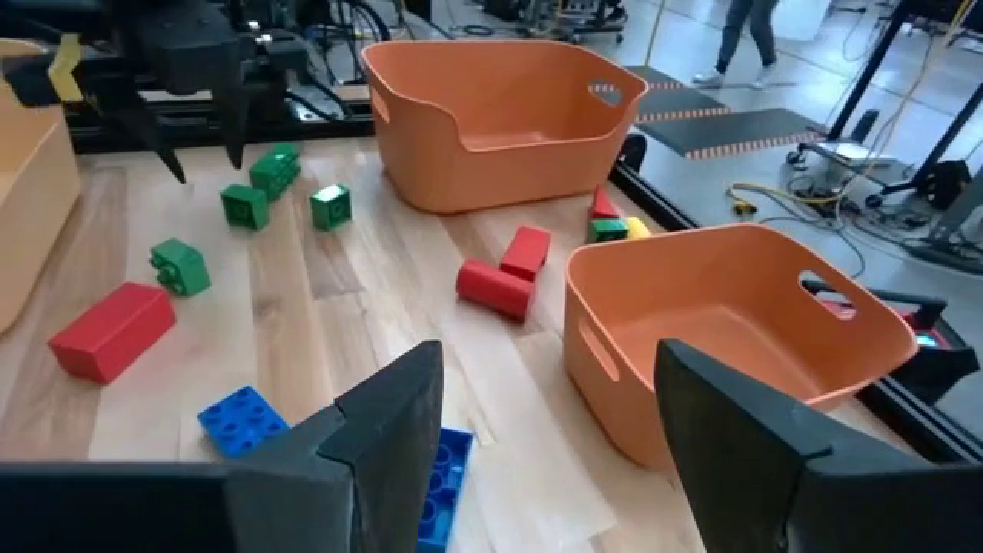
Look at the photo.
(1) Up-down offset from the TCP line to the blue block at <240, 421>, per the wrist camera?
Solution: The TCP, moving up or down in the tool frame to center on the blue block at <240, 421>, needs to go 12 centimeters down.
(2) how far the green brick at <175, 258> from gripper fingers
Solution: Straight-line range from the fingertips to the green brick at <175, 258>: 35 centimeters.
(3) How far off is the blue block at <240, 421> from whoever took this picture?
Solution: Along the camera's viewing axis, the blue block at <240, 421> is 28 centimeters out.
(4) How big is the gap between the gripper tips and the red cylinder?
Solution: From the fingertips, the distance to the red cylinder comes to 28 centimeters.
(5) With respect to the gripper, is the blue block at <240, 421> located on the left or on the right?
Solution: With respect to the fingers, the blue block at <240, 421> is located on the left.
